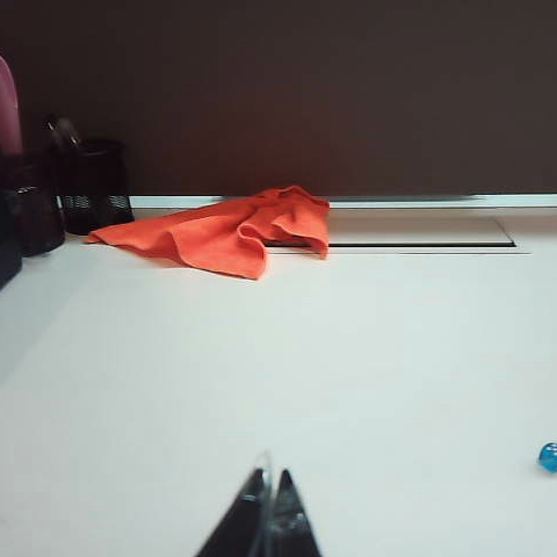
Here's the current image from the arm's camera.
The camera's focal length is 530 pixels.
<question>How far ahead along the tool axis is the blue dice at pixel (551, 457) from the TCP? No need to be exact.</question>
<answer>around 15 cm</answer>
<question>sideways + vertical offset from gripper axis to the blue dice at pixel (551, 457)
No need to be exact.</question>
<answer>14 cm to the right and 16 cm down</answer>
